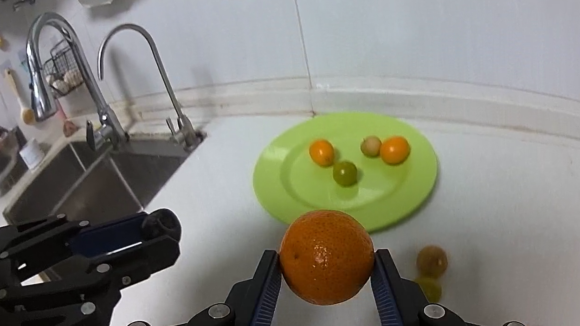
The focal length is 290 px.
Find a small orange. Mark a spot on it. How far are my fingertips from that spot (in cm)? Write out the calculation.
Where the fingertips would meet: pixel (327, 259), depth ~ 12.9 cm
Small orange: pixel (325, 247), depth ~ 10.3 cm
Forward = object depth - fingertip depth = 10.3 - 12.9 = -2.6 cm
Right of the fingertips ~ -0.1 cm
Down from the fingertips ~ -1.2 cm
Total distance = sqrt(forward**2 + right**2 + down**2) = sqrt((-2.6)**2 + (-0.1)**2 + (-1.2)**2) = 2.9 cm
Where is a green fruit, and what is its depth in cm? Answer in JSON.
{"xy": [343, 172], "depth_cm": 31.7}
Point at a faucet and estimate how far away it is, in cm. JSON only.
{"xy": [111, 132], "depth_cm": 53.4}
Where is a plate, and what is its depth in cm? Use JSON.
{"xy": [292, 186], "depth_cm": 33.7}
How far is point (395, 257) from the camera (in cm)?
25.4
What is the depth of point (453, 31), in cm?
32.8
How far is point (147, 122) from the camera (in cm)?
59.1
